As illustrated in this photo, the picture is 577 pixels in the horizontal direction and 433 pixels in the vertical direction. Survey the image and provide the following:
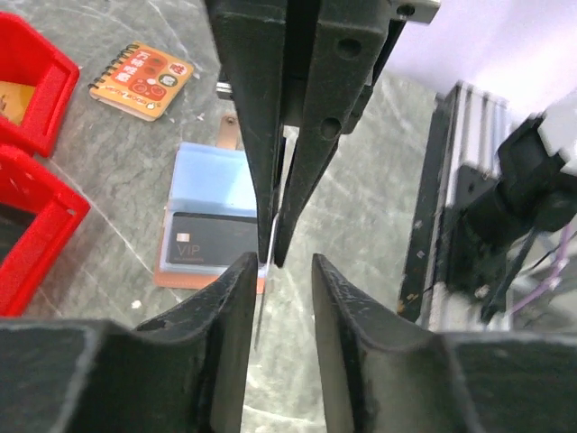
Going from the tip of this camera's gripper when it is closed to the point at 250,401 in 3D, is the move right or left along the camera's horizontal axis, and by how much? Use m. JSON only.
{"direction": "left", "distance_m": 0.031}

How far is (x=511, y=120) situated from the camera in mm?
566

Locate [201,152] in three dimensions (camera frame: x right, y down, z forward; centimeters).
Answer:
(-8.7, -6.7, 35.7)

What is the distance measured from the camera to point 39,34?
0.337 meters

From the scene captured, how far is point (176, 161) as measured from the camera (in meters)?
0.350

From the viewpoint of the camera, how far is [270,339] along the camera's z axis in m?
0.307

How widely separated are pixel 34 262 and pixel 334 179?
30.1 cm

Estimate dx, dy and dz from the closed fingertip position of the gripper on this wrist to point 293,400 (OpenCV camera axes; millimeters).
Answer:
(4, 130, 138)

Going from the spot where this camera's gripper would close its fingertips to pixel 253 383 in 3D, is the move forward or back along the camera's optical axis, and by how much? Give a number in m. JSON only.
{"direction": "forward", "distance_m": 0.137}

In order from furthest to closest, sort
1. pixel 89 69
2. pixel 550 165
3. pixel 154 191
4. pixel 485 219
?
pixel 89 69 → pixel 485 219 → pixel 154 191 → pixel 550 165

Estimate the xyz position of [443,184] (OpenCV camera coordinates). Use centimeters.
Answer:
(20.4, -4.5, 46.0)

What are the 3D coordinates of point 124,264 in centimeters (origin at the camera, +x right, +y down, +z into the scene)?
(-14.4, 4.1, 31.0)

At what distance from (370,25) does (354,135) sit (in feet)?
1.219

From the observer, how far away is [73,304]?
0.284 metres

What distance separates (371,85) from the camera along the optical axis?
0.156m

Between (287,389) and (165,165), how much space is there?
24.9cm

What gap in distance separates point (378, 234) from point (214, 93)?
0.868 ft

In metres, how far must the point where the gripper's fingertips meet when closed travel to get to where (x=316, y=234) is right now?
0.225

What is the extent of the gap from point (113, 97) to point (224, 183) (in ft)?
0.544

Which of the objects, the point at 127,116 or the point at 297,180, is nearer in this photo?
the point at 297,180

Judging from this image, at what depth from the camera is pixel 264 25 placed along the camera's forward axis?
0.104 meters

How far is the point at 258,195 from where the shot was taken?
15.7 centimetres

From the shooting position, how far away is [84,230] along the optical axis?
1.038 feet

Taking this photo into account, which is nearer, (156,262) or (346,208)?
(156,262)

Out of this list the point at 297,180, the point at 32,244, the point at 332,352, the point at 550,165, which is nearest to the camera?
the point at 332,352

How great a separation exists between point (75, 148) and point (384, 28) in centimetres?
35.2

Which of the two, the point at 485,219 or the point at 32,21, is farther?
the point at 32,21
